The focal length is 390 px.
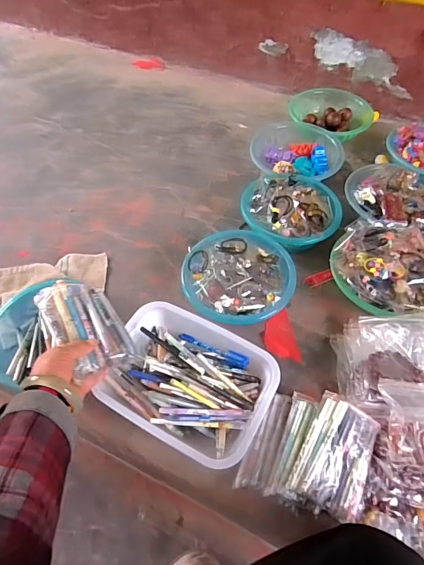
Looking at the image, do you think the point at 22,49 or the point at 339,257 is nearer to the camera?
the point at 339,257

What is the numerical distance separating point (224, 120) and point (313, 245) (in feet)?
1.970

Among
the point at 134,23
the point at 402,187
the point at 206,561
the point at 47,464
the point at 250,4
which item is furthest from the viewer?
the point at 134,23

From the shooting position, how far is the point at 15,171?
107.4cm

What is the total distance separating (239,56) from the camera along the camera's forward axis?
1.327m

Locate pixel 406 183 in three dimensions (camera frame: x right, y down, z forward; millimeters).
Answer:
(466, -238, 940)

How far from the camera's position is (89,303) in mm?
580

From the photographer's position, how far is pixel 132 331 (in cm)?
72.1

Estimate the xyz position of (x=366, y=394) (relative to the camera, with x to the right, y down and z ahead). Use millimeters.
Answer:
(256, 185, 649)

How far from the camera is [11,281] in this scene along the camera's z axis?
2.838 feet

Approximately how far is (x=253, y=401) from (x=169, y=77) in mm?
1199

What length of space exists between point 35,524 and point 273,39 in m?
1.366

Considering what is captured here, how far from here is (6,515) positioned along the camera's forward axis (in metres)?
0.330

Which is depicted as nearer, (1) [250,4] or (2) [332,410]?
(2) [332,410]

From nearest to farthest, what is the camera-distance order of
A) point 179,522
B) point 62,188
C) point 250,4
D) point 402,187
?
1. point 179,522
2. point 402,187
3. point 62,188
4. point 250,4

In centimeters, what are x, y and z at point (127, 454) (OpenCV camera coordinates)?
(-14.4, 29.4, 66.6)

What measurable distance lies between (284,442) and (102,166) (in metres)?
0.863

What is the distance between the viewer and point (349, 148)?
3.845 feet

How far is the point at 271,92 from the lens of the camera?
131.5 centimetres

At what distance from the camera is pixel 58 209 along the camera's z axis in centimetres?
101.2

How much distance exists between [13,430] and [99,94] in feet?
3.957

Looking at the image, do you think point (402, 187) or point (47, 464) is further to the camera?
point (402, 187)

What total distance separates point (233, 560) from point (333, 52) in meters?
1.339
